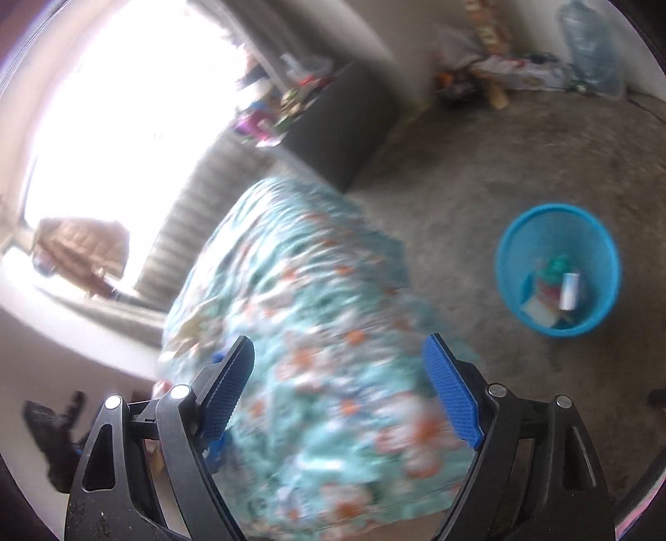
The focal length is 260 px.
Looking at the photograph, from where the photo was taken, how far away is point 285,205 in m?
0.456

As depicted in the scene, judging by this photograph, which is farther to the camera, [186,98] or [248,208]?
[186,98]

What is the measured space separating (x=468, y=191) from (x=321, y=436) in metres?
0.867

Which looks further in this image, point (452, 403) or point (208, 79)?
point (208, 79)

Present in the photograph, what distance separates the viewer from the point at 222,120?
1.881 metres

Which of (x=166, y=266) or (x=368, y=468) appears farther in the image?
(x=166, y=266)

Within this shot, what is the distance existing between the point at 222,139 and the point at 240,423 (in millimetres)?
2404

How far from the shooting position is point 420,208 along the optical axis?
910mm

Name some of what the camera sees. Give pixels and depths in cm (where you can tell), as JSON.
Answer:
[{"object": "concrete floor", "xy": [479, 158], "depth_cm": 79.5}, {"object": "bright window", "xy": [125, 104]}, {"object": "blue mesh trash basket", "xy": [512, 237]}]

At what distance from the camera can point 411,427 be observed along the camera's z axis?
0.178 metres

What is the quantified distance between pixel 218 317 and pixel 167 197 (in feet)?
7.179

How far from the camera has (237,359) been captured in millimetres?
102

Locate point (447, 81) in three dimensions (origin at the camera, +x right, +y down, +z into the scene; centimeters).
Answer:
(51.3, -90.4, 87.5)

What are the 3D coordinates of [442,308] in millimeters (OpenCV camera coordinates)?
(312, 103, 720)

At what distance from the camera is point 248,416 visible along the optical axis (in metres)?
0.304

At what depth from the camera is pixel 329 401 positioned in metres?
0.232

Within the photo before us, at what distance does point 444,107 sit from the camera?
1.007 meters

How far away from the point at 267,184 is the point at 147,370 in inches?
50.20
